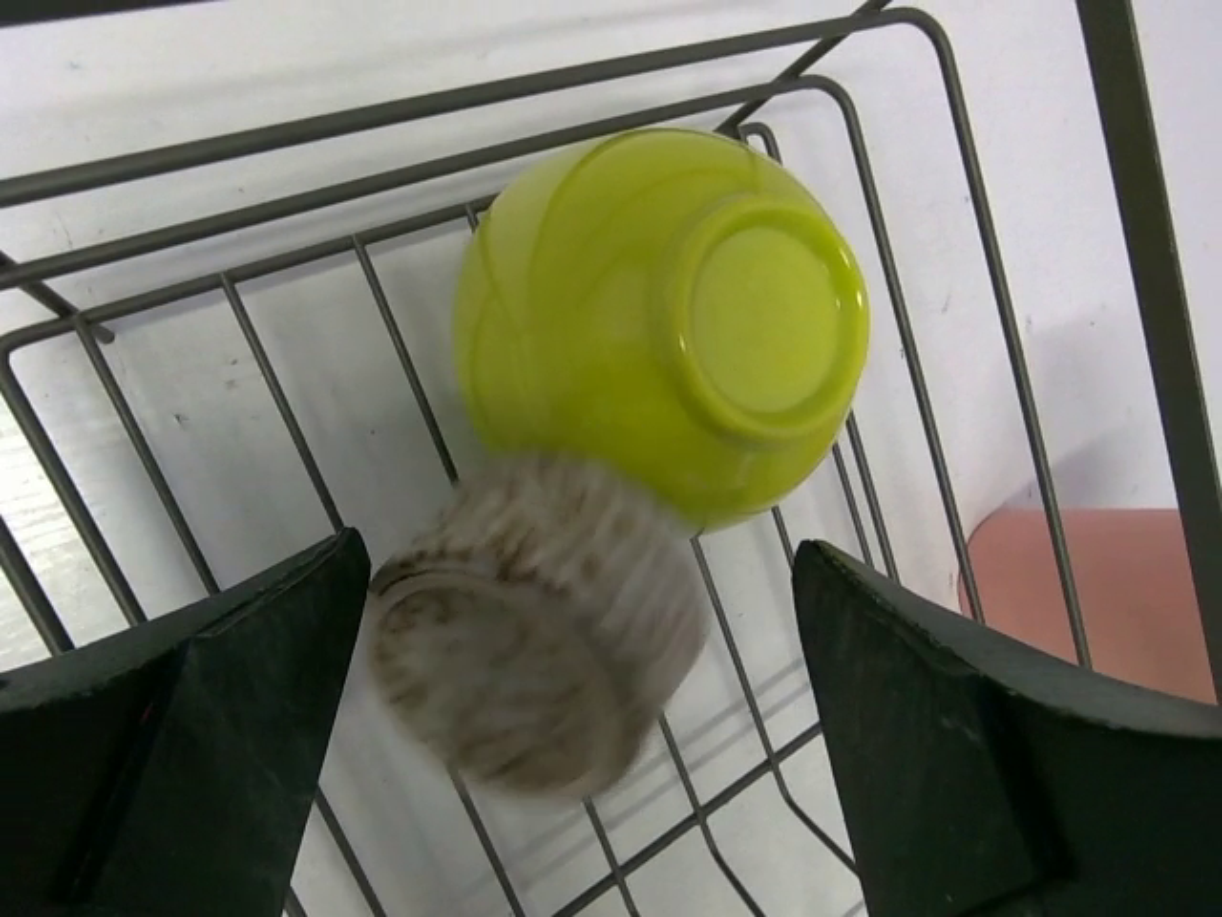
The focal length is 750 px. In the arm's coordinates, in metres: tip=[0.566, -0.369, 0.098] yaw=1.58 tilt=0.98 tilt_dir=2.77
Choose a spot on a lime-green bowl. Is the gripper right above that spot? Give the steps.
Lime-green bowl: pixel (663, 316)
Going straight down, the gripper lands at: (470, 526)
Offset right in the image: about 0.012 m
Offset up in the image: about 0.047 m
Image right, in the arm's axes = (cos(yaw), sin(yaw)) = (cos(1.58), sin(1.58)) = (-0.009, 1.000)
Image up, in the arm's axes = (-sin(yaw), cos(yaw)) = (-1.000, -0.009)
Move = offset right * image right + offset up * image up = 0.012 * (-0.009, 1.000) + 0.047 * (-1.000, -0.009) = (-0.047, 0.012) m
New position = tip + move = (0.566, -0.369) + (-0.047, 0.012) = (0.519, -0.357) m
Length of the move = sqrt((-0.047)^2 + 0.012^2) = 0.049 m
Lined up (within 0.02 m)? 0.049 >= 0.02, so no
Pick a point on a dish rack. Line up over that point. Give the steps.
Dish rack: pixel (96, 325)
Going straight down, the gripper lands at: (470, 526)
Offset right in the image: about -0.090 m
Offset up in the image: about 0.049 m
Image right, in the arm's axes = (cos(yaw), sin(yaw)) = (cos(1.58), sin(1.58)) = (-0.009, 1.000)
Image up, in the arm's axes = (-sin(yaw), cos(yaw)) = (-1.000, -0.009)
Move = offset right * image right + offset up * image up = -0.090 * (-0.009, 1.000) + 0.049 * (-1.000, -0.009) = (-0.048, -0.090) m
New position = tip + move = (0.566, -0.369) + (-0.048, -0.090) = (0.518, -0.459) m
Length of the move = sqrt((-0.048)^2 + (-0.090)^2) = 0.102 m
Lined up to begin with (within 0.02 m)? 0.102 >= 0.02, so no
